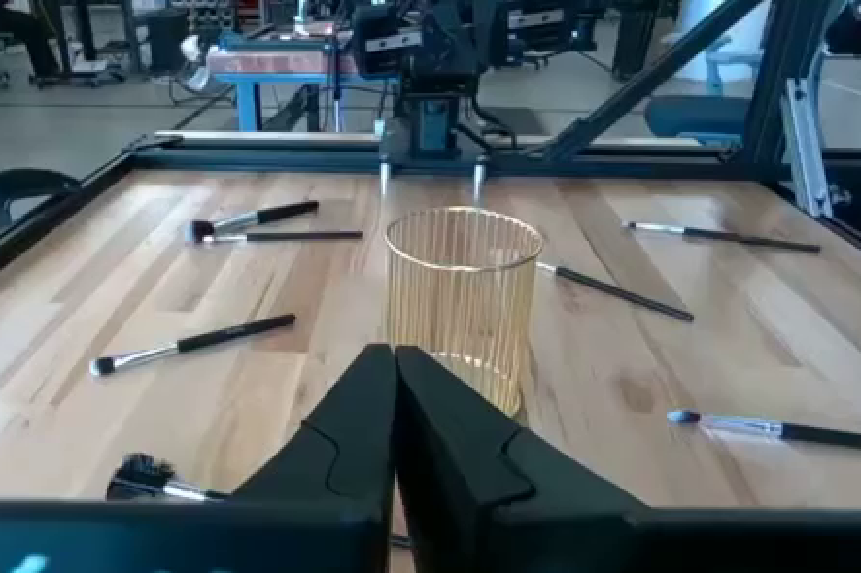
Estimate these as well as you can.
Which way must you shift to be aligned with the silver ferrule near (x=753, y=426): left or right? right
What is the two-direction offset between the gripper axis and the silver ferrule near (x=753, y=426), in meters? right 0.207, down 0.137
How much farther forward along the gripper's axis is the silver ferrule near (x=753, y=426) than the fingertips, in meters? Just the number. 0.189
